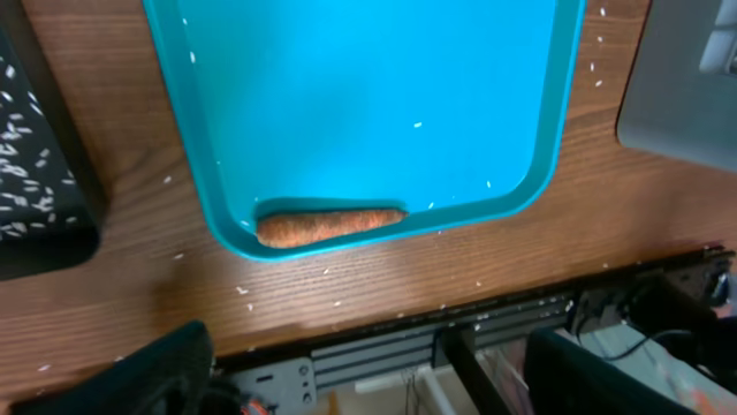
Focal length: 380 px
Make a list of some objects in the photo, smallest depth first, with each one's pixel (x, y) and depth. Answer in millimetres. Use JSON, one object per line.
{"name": "black tray", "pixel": [53, 203], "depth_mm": 254}
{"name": "orange carrot", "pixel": [278, 231], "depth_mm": 283}
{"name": "blue tray", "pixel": [445, 113], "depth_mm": 305}

